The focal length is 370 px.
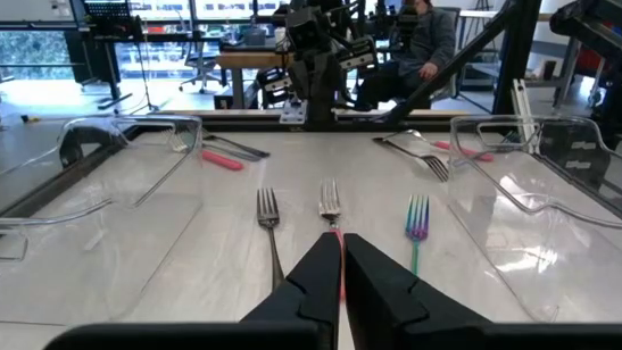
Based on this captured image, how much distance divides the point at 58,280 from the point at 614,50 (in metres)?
0.968

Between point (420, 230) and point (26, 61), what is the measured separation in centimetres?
479.6

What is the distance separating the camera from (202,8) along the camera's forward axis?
11.734ft

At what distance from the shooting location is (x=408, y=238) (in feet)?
1.432

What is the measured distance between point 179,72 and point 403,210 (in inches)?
151.00

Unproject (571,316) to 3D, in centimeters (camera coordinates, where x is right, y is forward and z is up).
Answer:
(23.0, 32.2, -12.5)

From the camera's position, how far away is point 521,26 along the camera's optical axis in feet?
2.319

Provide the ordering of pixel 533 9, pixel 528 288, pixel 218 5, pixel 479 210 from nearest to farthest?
pixel 528 288 → pixel 479 210 → pixel 533 9 → pixel 218 5

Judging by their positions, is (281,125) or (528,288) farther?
(281,125)

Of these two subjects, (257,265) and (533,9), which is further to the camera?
(533,9)

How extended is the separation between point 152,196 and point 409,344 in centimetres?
53.0

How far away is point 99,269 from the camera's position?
37.5 centimetres

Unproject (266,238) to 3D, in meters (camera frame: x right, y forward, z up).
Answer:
(-0.053, 0.435, -0.075)

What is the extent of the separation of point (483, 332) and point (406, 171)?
23.59 inches

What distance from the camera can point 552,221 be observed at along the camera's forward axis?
1.561ft

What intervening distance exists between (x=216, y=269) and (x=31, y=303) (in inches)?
6.63

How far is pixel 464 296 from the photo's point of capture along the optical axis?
1.134 feet

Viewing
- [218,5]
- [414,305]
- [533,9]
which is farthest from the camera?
[218,5]

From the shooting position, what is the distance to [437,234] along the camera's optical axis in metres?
0.444

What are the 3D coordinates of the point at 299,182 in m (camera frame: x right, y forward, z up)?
(-0.018, 0.571, -0.012)

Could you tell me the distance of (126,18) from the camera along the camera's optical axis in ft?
11.673

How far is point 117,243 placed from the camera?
0.419 metres
